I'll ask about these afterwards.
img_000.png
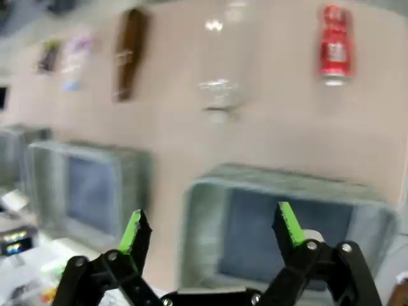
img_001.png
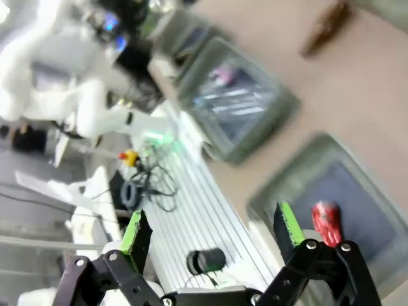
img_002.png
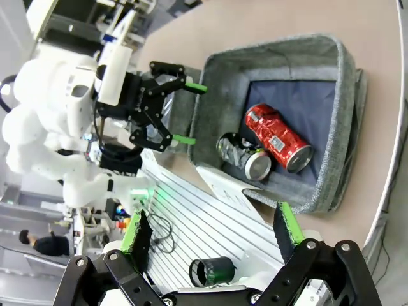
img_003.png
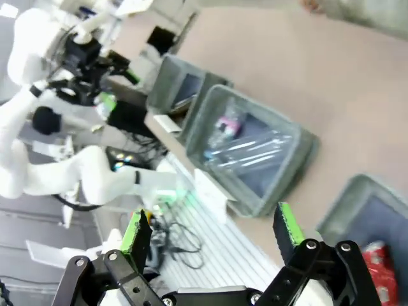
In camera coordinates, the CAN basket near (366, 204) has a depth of 35.0 cm.
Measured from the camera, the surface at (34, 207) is 299.2 cm away.
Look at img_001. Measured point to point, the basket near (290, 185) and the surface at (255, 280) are 34.5 cm apart.
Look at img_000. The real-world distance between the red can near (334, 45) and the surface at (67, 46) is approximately 65.0 cm.
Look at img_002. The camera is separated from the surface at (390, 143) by 23.7 cm.
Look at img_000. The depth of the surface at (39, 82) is 57.1 cm.
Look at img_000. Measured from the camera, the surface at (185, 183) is 40.1 cm away.
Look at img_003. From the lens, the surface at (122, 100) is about 185.0 cm away.
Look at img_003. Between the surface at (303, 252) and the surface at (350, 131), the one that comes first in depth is the surface at (303, 252).
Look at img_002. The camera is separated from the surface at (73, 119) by 29.4 cm.
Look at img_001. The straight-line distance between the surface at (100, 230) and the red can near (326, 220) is 102.7 cm.
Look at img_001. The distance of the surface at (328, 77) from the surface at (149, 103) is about 238.8 cm.
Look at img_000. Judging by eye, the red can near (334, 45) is 26.4 cm from the camera.
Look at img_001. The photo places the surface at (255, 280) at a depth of 60.0 cm.
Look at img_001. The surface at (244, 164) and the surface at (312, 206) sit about 20.0 cm from each other.
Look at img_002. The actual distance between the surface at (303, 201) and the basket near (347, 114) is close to 14.2 cm.
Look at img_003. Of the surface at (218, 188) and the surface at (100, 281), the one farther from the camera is the surface at (218, 188).
